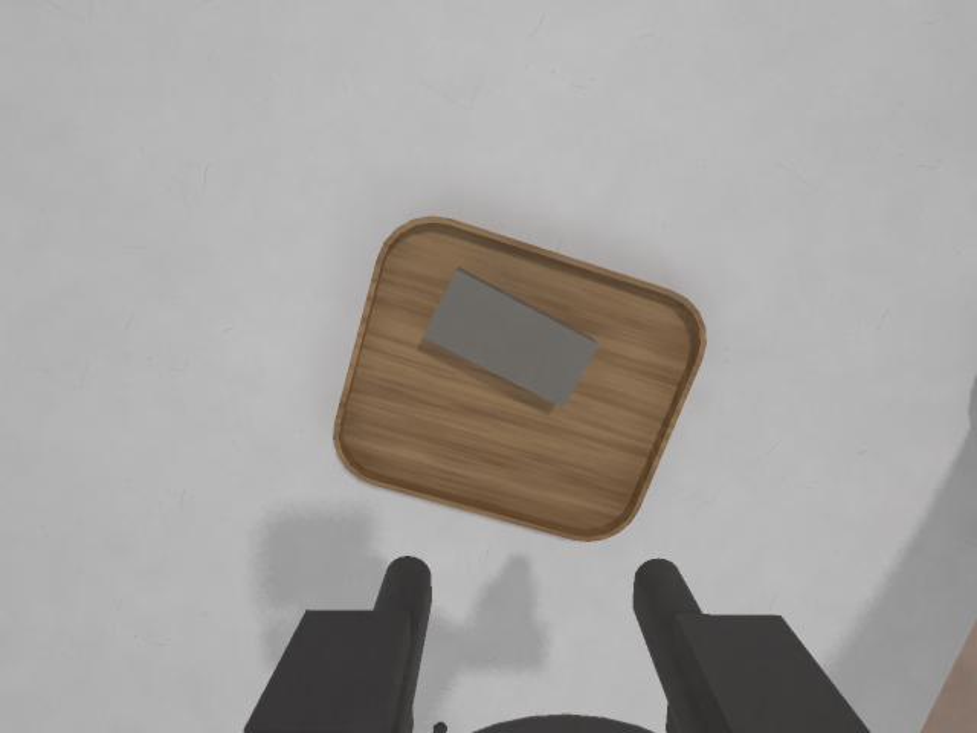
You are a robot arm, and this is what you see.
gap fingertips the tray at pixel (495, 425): 11 centimetres.
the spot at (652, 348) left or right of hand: Right.
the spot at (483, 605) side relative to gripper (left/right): Left.
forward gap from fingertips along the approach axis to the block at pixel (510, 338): 9 centimetres.
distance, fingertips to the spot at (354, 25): 22 centimetres.
